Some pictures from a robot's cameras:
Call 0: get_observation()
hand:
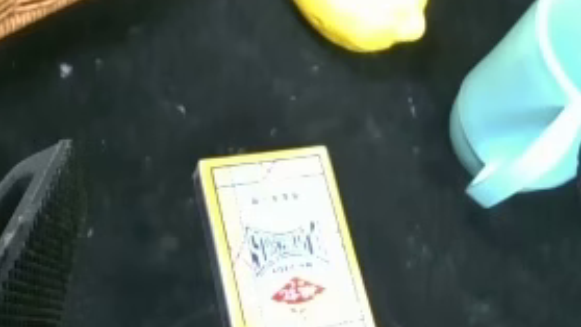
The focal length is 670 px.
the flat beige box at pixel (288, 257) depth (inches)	11
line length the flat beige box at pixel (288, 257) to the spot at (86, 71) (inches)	5
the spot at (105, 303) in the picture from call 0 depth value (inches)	11
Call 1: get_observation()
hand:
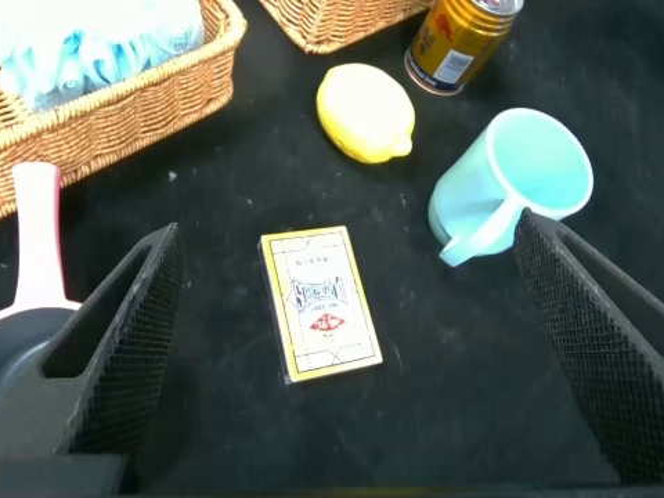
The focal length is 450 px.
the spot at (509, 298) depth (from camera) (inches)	14
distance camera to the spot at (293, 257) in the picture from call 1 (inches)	12
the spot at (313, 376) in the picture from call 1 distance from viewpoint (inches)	11
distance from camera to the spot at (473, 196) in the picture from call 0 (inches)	13
